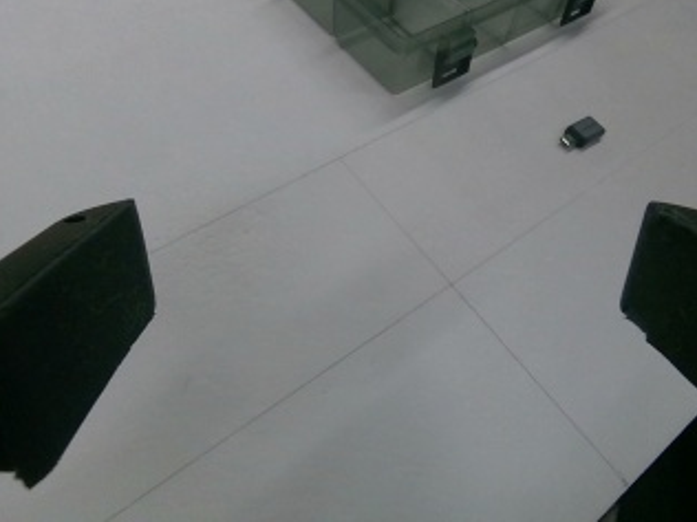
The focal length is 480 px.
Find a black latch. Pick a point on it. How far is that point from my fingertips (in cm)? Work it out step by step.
Where the fingertips would meet: at (376, 237), depth ~ 10.8 cm
Black latch: at (457, 47), depth ~ 26.9 cm
Ahead = object depth - fingertip depth = 26.9 - 10.8 = 16.1 cm
Right of the fingertips ~ 5.3 cm
Down from the fingertips ~ -11.5 cm
Distance = sqrt(ahead**2 + right**2 + down**2) = sqrt(16.1**2 + 5.3**2 + (-11.5)**2) = 20.5 cm
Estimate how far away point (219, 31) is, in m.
0.31
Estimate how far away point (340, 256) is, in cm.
23.1
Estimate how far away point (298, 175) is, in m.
0.25
